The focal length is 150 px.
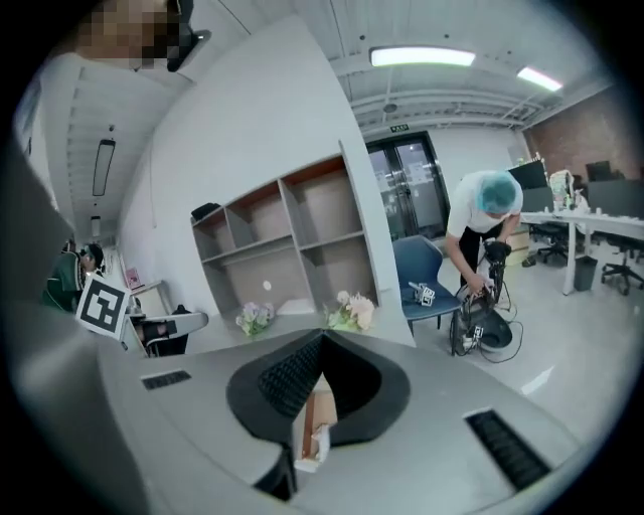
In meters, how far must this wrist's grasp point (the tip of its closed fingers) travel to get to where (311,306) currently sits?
0.582

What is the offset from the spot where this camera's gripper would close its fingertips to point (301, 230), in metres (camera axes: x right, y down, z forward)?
(-0.086, -0.149, 0.512)

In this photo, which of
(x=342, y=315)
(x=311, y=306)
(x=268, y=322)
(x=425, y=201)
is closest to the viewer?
(x=342, y=315)

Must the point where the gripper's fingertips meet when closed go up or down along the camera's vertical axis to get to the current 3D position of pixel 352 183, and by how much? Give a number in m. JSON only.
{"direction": "up", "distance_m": 0.283}

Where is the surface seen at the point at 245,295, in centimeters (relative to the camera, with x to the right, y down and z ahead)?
(-48.2, 25.3, 84.6)

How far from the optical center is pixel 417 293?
0.916m

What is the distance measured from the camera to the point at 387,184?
2850mm

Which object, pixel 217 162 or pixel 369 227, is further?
pixel 217 162

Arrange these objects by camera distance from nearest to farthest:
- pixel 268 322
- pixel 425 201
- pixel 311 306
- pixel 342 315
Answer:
1. pixel 342 315
2. pixel 268 322
3. pixel 311 306
4. pixel 425 201

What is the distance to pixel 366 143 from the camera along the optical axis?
2.750m

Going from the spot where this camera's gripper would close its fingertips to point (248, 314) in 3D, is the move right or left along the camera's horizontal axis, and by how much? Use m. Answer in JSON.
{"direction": "left", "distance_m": 0.296}

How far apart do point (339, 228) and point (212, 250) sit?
2.488 ft

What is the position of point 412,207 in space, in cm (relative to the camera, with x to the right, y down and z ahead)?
(184.4, -96.7, 282.8)

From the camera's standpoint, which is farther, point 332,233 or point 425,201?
point 425,201

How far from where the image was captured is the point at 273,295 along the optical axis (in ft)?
2.603

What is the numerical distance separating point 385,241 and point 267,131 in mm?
776

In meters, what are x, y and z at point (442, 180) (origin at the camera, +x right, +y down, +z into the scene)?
(2.460, -1.527, 2.481)

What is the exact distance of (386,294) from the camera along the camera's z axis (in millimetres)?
594

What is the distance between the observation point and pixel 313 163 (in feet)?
1.584

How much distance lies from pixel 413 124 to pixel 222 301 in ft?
12.098

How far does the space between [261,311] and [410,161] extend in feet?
11.925

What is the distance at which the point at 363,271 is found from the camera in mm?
648

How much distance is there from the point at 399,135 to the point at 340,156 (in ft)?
10.995

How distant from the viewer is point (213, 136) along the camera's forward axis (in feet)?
2.207

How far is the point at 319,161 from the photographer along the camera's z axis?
47.7 cm

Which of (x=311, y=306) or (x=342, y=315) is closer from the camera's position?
(x=342, y=315)

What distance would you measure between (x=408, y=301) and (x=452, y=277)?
154.2 centimetres
